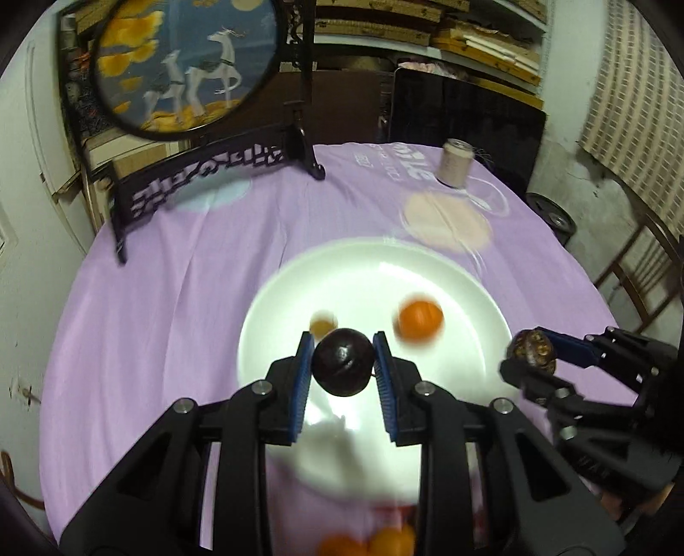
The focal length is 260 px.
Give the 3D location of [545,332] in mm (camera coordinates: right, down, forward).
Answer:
(141, 42, 138)

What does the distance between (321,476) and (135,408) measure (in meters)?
0.19

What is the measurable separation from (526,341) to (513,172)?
5.012ft

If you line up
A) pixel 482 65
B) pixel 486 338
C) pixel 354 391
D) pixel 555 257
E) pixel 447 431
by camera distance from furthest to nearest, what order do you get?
pixel 482 65
pixel 555 257
pixel 486 338
pixel 354 391
pixel 447 431

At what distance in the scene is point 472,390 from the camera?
0.691 ft

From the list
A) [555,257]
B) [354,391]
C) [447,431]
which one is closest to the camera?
[447,431]

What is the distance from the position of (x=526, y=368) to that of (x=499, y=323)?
0.417 ft

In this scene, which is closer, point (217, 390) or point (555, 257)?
point (217, 390)

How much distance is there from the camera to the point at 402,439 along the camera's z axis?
6.2cm

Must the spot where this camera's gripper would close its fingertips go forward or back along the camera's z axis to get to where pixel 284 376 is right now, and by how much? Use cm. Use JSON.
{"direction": "back", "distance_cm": 4.5}

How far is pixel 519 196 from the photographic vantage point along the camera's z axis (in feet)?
4.33

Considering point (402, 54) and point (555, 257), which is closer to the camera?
point (555, 257)

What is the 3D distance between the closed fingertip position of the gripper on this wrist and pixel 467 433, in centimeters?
8.1

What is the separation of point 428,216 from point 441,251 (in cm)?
8.2

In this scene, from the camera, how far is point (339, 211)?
1.291 feet

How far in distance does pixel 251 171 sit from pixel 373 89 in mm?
799

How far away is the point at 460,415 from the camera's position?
0.06 metres

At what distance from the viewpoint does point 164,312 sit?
0.817ft

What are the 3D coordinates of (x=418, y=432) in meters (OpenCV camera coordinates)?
(0.022, 0.046, 0.062)

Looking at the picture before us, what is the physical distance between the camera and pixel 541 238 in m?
0.38

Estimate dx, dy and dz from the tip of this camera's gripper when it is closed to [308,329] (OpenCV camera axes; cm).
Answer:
(-3.2, 2.1, 11.6)

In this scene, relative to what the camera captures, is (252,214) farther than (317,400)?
Yes

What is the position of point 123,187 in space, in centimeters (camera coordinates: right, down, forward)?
(-34.0, -13.1, 28.8)

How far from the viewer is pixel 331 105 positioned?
94.4 cm

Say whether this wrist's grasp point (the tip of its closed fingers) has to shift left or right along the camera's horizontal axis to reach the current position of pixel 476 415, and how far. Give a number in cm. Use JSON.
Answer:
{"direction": "right", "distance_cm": 4.2}

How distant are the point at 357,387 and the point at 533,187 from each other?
1.80 m

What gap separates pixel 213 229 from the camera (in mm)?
354
